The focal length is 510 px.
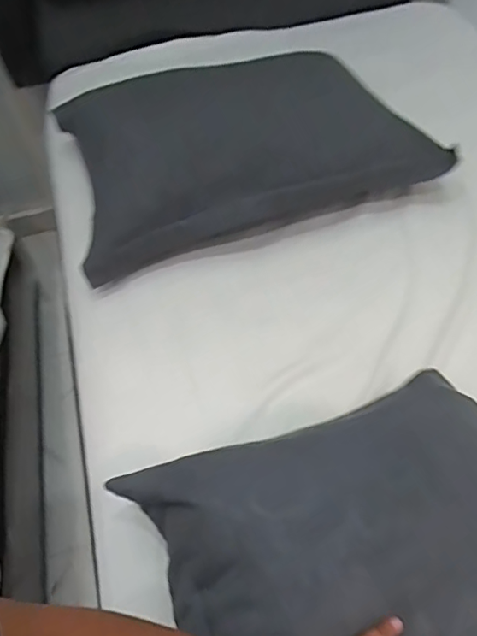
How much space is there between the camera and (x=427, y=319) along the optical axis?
0.835 m

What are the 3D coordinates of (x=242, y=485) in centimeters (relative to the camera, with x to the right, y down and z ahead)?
(0.4, 18.7, 56.9)

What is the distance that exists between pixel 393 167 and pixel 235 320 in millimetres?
401

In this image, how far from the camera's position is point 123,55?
4.346ft

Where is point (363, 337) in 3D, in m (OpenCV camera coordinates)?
(0.201, 0.031, 0.821)

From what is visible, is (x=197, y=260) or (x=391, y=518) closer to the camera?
(x=391, y=518)

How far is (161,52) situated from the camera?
4.345 feet

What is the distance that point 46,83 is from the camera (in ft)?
4.564

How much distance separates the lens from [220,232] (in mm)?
945

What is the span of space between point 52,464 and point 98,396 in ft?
2.215

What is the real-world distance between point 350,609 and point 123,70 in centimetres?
138.0

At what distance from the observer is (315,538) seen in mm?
516

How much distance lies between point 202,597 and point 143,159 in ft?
2.332

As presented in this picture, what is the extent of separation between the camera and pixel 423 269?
2.985ft

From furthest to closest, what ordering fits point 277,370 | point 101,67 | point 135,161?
point 101,67, point 135,161, point 277,370

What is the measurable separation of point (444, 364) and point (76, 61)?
3.910 feet

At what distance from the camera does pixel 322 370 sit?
78.7 cm

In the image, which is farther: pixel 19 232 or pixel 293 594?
pixel 19 232

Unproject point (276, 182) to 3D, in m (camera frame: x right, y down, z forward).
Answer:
(0.071, -0.252, 0.951)

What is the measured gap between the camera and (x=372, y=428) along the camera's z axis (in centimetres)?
61.1

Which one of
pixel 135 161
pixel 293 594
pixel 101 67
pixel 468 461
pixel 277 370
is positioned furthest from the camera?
pixel 101 67

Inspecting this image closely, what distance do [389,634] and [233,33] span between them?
1.342m

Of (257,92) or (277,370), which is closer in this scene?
(277,370)
